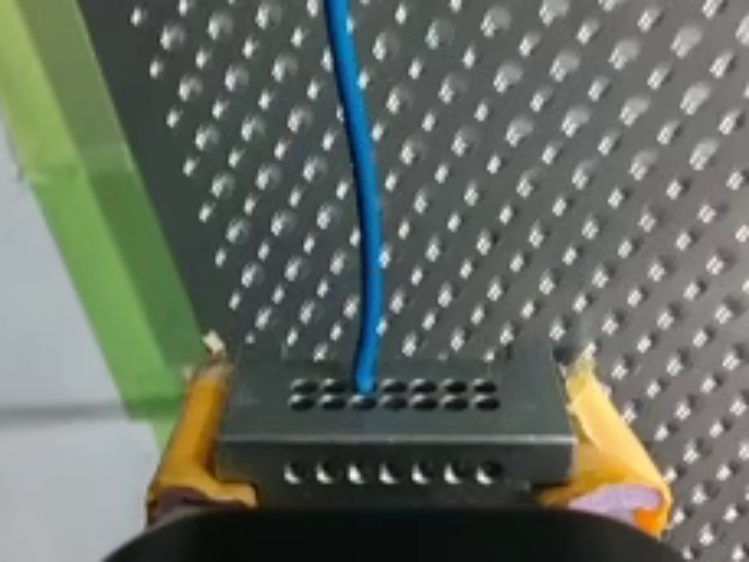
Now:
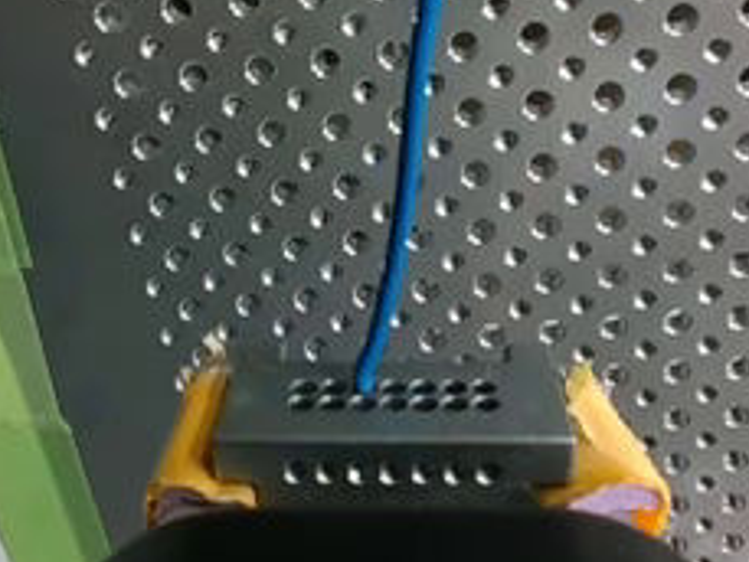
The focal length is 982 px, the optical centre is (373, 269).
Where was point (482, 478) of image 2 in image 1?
moved
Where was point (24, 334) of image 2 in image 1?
out of view
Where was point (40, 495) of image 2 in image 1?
out of view
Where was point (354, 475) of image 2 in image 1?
moved
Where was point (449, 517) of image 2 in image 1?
on the gripper
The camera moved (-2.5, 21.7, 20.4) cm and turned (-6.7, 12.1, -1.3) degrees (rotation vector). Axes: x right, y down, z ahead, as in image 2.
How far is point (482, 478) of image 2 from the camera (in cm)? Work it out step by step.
Same point in image 1: it moved, so can't triangulate
Depth by eye ~ 11.4 cm
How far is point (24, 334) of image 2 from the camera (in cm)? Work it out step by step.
Same point in image 1: out of view, so can't triangulate
Depth by eye ~ 34.4 cm
